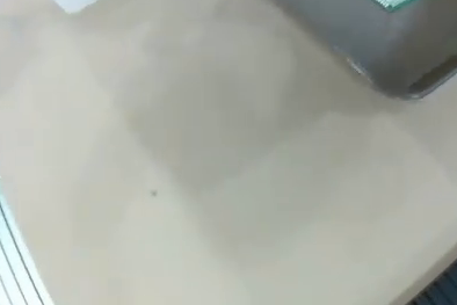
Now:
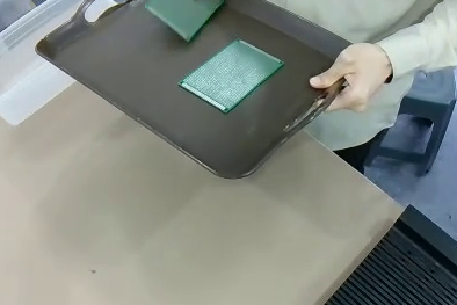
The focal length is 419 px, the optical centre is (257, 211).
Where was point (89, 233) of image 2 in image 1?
[153, 146]
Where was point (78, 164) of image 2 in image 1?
[146, 60]
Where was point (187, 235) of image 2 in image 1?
[278, 161]
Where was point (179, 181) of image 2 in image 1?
[273, 92]
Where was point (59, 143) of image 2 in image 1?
[125, 35]
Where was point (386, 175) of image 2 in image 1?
out of view
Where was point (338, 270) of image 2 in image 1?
out of view
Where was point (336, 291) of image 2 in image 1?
out of view
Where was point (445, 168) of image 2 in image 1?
out of view
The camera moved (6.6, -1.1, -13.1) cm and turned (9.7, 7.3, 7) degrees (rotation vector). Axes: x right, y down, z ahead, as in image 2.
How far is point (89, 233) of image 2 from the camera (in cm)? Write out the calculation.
Match in image 1: (153, 146)
Lens distortion: too large to triangulate
Estimated depth ≈ 63.1 cm
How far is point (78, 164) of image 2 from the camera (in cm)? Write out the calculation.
Match in image 1: (146, 60)
Lens distortion: too large to triangulate
Estimated depth ≈ 68.7 cm
